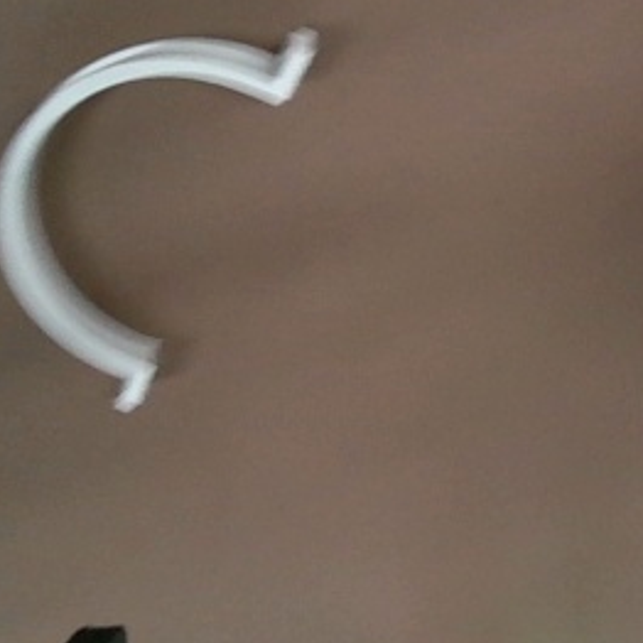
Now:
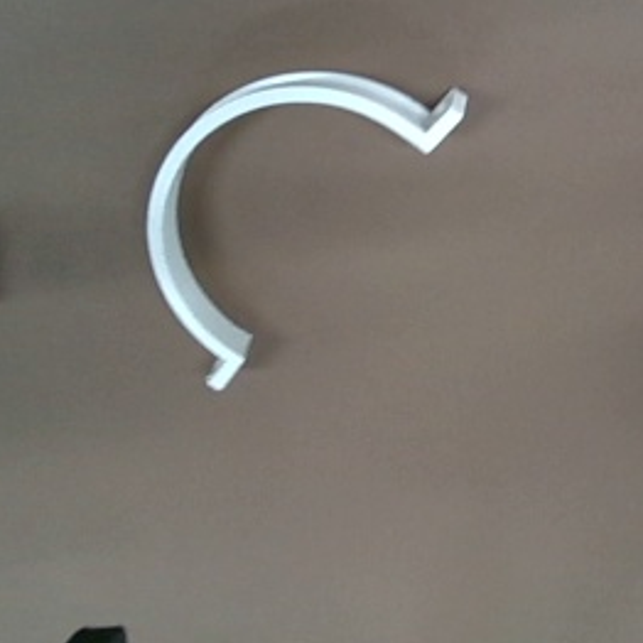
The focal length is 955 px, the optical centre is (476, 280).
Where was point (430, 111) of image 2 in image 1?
[276, 59]
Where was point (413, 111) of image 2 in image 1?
[257, 63]
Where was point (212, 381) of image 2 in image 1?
[121, 404]
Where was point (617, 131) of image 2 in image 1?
[481, 34]
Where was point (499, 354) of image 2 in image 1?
[420, 300]
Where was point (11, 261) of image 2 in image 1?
out of view
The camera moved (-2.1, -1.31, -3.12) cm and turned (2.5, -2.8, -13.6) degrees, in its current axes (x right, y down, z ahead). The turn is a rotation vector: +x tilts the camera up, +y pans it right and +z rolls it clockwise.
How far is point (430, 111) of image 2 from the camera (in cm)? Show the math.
In image 1: (276, 59)
Lens distortion: small
Corrected for the turn = (276, 59) rotated by (-2.5, 2.8, 13.6) degrees = (377, 69)
Parallax in x = 377 - 430 = -53 px
Pixels from centre = 377 - 476 = -99 px
Depth = (focal length * move right - pixels from centre * move ahead) / parallax = (955 * (-2.1) - (-99) * (-3.12)) / (-53) = (-2005.5 - 308.88) / (-53) = -2314.38 / (-53) = 43.7 cm
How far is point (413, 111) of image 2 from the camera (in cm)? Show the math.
In image 1: (257, 63)
Lens distortion: small
Corrected for the turn = (257, 63) rotated by (-2.5, 2.8, 13.6) degrees = (358, 69)
Parallax in x = 358 - 413 = -55 px
Pixels from centre = 358 - 476 = -118 px
Depth = (focal length * move right - pixels from centre * move ahead) / parallax = (955 * (-2.1) - (-118) * (-3.12)) / (-55) = (-2005.5 - 368.16) / (-55) = -2373.66 / (-55) = 43.2 cm
